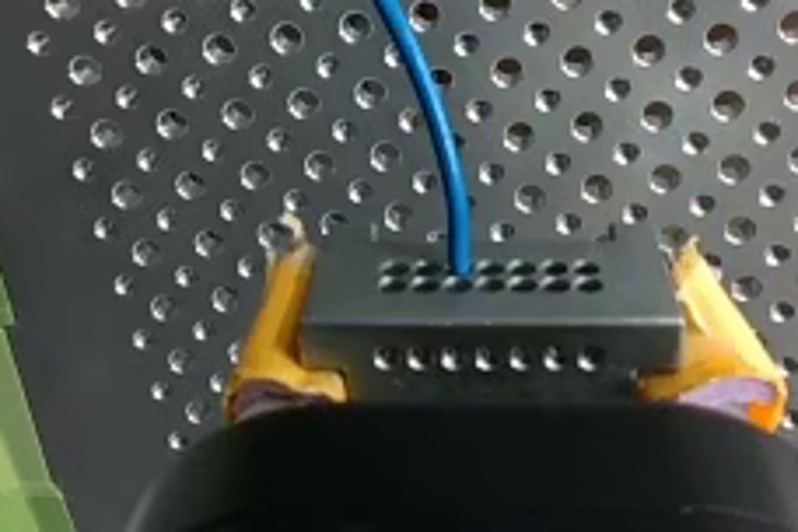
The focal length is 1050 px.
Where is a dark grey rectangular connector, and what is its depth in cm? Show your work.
Pixel: (544, 330)
Endpoints: (306, 319), (680, 324)
Size in pixels = sqrt((680 - 306)**2 + (324 - 319)**2) = 374 px
Actual size ~ 4.1 cm
Depth = focal length * actual size / size in pixels = 1050 * 4.1 / 374 = 11.5 cm
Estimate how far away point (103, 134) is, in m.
0.316
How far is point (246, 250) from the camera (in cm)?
32.6
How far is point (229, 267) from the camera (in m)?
0.329
